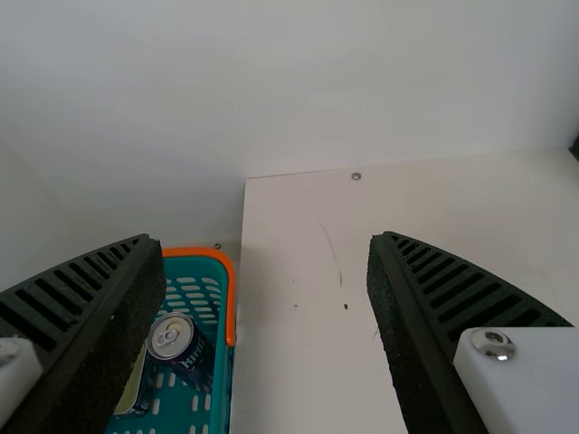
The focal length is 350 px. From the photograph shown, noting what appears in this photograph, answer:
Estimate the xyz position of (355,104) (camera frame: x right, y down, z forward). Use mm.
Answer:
(86, -139, 458)

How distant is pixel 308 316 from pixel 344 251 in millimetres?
95

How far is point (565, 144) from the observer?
0.509 metres

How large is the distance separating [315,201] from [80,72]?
33.7cm

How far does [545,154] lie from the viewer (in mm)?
509

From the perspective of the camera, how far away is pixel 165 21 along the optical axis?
0.378 meters

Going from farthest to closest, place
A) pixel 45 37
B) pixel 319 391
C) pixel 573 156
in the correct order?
pixel 573 156
pixel 45 37
pixel 319 391

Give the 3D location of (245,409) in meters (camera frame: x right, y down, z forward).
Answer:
(-0.044, 0.199, 0.352)

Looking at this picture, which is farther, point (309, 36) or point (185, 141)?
point (185, 141)

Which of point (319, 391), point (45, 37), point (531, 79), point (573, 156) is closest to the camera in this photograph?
point (319, 391)

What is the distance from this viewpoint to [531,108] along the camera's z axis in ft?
1.524

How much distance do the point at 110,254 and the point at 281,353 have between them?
315 millimetres

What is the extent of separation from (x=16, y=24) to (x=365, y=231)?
1.520 feet

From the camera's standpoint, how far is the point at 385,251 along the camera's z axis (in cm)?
10.8

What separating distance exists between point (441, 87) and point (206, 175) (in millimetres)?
350

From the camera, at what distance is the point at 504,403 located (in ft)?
0.186

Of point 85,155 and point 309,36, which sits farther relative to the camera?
point 85,155

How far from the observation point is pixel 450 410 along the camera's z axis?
6.2 centimetres

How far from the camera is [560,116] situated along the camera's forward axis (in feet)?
1.557

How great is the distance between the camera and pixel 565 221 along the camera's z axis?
43.7 cm

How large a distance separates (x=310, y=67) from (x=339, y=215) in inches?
7.66

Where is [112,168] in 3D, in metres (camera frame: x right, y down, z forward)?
(-0.267, -0.065, 0.530)

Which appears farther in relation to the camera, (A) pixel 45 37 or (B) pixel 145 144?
(B) pixel 145 144
